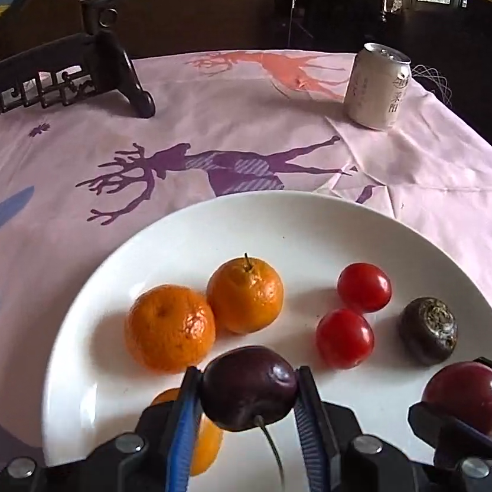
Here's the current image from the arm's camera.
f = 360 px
What's the depth to the pink tablecloth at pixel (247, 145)?
[A] 12.6 in [B] 7.7 in
A
Would the dark cherry make it through a 2 in-wide passage?
[A] Yes [B] No
A
I'm trying to tell which is farther from the camera, the dark cherry or the dark wrinkled passion fruit.
[A] the dark wrinkled passion fruit [B] the dark cherry
A
Which of the two, the drink can or the white plate, is further from the camera?
[A] the drink can [B] the white plate
A
